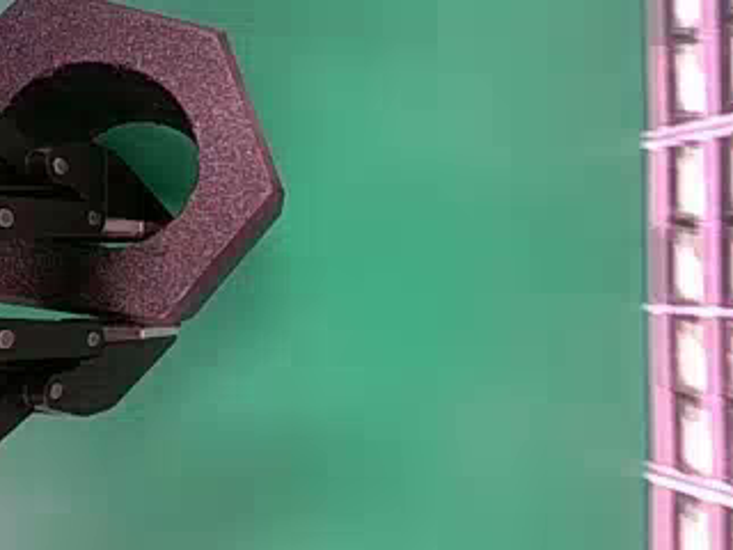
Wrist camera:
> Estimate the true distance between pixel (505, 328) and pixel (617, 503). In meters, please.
about 0.233 m
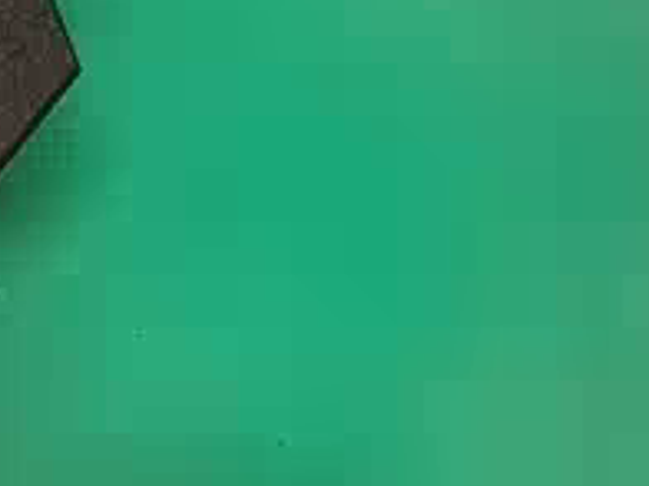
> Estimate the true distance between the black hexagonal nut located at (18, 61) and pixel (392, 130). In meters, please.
about 0.169 m
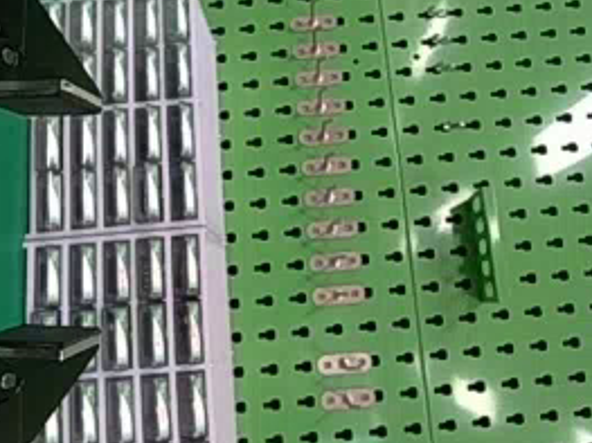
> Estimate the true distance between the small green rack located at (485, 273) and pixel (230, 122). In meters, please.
about 0.447 m
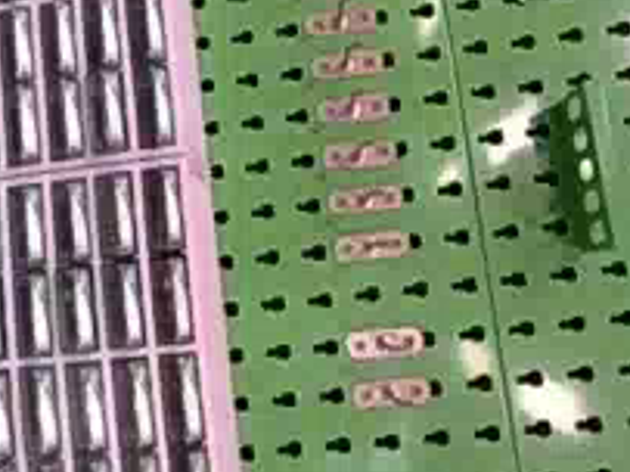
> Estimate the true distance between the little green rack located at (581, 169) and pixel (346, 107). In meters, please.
about 0.239 m
